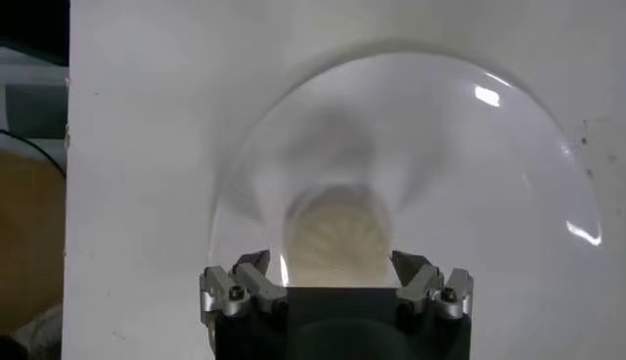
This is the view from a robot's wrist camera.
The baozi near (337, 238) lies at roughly 265 mm from the camera.
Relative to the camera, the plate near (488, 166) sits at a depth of 270 mm.
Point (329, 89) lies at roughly 254 mm from the camera.
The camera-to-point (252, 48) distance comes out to 268 mm.
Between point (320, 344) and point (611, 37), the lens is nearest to point (320, 344).
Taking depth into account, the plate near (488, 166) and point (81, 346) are 366 mm apart.
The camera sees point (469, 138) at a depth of 268 mm.
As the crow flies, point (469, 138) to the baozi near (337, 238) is 139 mm.
